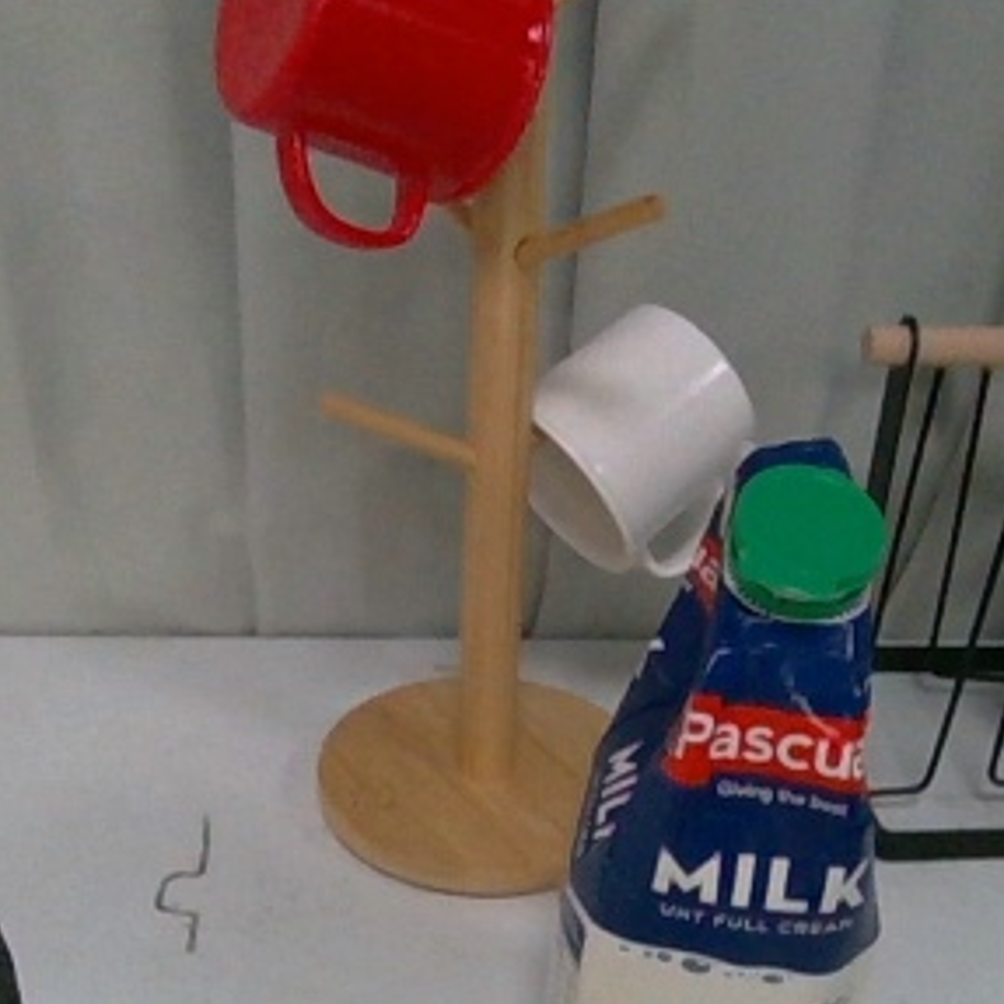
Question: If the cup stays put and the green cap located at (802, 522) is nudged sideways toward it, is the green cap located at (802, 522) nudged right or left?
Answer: left

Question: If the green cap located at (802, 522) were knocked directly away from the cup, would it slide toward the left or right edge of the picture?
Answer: right

